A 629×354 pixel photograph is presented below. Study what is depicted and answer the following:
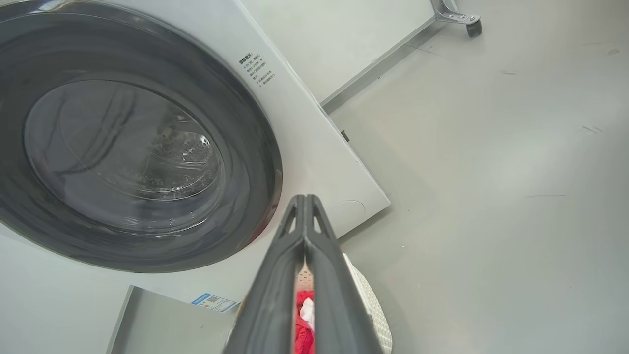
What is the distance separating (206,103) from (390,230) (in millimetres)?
475

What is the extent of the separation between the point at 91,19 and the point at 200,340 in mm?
879

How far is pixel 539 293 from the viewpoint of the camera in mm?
361

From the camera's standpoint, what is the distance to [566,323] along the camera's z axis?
0.322 meters

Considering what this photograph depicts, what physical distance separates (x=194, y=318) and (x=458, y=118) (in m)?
1.090

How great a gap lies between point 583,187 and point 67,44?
796 millimetres

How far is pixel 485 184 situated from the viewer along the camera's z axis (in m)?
0.513

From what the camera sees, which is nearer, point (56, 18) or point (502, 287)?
point (56, 18)

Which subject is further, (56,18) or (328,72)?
(328,72)

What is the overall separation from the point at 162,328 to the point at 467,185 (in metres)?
1.205

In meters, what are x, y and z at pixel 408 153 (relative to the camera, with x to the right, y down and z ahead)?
(0.274, -0.126, 0.703)

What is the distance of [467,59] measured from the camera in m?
0.768

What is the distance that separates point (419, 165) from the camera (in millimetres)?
652

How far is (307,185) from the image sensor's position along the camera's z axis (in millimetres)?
505

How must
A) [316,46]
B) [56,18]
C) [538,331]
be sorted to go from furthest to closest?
[316,46] → [538,331] → [56,18]

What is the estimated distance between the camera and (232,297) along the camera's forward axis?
27.42 inches

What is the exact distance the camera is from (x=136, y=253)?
50.5 cm

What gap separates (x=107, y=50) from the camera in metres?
0.291

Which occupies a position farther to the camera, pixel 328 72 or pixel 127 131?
pixel 328 72

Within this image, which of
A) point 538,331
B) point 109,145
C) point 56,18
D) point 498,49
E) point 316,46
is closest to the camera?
point 56,18

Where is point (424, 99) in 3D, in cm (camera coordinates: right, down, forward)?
(36.4, -31.8, 78.8)

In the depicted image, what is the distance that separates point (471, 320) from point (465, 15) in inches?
38.35

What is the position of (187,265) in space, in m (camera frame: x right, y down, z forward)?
(-0.280, 0.154, 0.535)
